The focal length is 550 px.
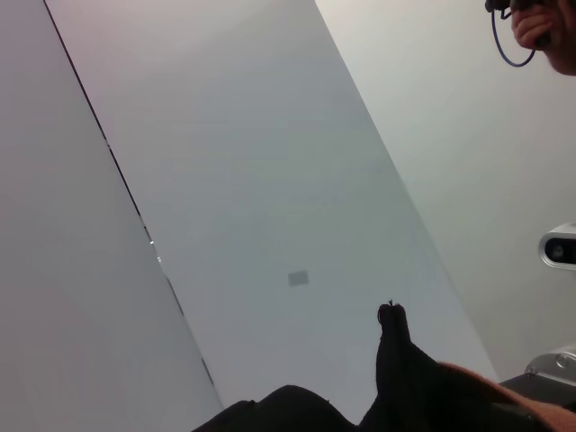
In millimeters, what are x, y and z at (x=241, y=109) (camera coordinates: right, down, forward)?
(-65, -177, 888)

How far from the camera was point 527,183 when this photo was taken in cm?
112.9

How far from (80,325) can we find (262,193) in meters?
0.331

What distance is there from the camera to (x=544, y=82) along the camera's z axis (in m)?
1.109

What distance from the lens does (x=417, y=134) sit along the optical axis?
120.1 cm

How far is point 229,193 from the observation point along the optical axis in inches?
34.95

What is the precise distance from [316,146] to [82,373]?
0.464m

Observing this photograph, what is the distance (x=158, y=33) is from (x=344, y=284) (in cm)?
51.6

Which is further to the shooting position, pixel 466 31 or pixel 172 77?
pixel 466 31

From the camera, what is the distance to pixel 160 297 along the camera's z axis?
88.2 cm

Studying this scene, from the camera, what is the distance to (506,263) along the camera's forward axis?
3.832ft

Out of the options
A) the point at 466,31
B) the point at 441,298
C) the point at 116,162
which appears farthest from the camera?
the point at 466,31

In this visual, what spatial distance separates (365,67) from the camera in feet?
4.019

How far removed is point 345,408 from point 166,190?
0.446m

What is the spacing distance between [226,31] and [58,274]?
46.5 cm

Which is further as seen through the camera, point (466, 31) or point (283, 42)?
point (466, 31)

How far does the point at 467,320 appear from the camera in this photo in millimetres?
794

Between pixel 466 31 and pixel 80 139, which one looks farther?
pixel 466 31

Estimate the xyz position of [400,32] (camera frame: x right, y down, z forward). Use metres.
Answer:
(0.255, -0.399, 1.186)

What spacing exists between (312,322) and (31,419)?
409 millimetres

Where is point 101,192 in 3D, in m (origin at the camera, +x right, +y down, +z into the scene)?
(-0.286, -0.042, 0.871)

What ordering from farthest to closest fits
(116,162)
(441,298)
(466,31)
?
(466,31), (116,162), (441,298)

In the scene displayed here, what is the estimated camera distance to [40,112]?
0.829 m
